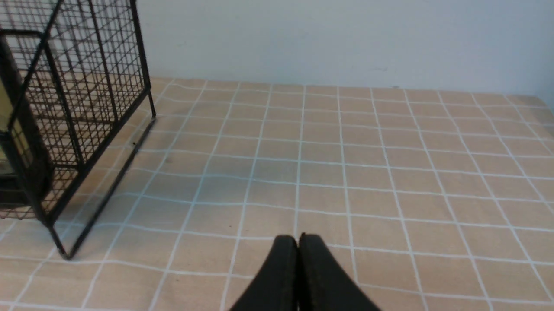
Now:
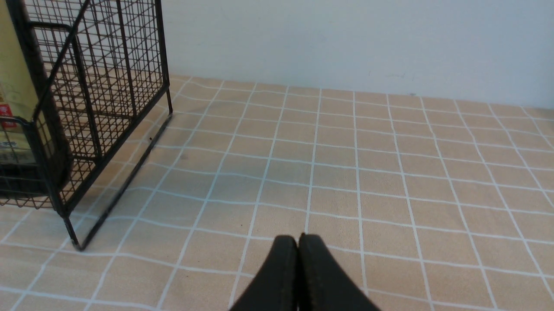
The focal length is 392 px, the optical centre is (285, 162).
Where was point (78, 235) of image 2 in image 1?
[65, 244]
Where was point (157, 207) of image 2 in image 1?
[144, 213]
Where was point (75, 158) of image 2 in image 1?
[56, 166]
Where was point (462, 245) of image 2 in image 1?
[450, 235]
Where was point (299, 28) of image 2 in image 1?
[280, 25]
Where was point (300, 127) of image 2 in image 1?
[286, 125]
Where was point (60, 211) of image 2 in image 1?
[44, 221]
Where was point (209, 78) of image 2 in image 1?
[192, 79]
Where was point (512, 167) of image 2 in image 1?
[497, 155]
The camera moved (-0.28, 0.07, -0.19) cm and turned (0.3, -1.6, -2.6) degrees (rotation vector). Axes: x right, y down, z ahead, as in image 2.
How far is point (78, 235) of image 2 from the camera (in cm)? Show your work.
Same point in image 1: (65, 244)
Lens distortion: small
With the camera's turn undone = (65, 244) rotated by (-0.3, 1.6, 2.6) degrees = (75, 235)
Shift in x = 75 - 78 = -3 px, too small to triangulate
Depth ≈ 34.0 cm
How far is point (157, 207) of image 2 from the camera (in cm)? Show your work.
Same point in image 1: (144, 213)
Lens distortion: small
With the camera's turn undone = (144, 213) rotated by (-0.3, 1.6, 2.6) degrees = (154, 208)
Shift in x = 154 - 157 = -3 px, too small to triangulate
Depth ≈ 37.3 cm
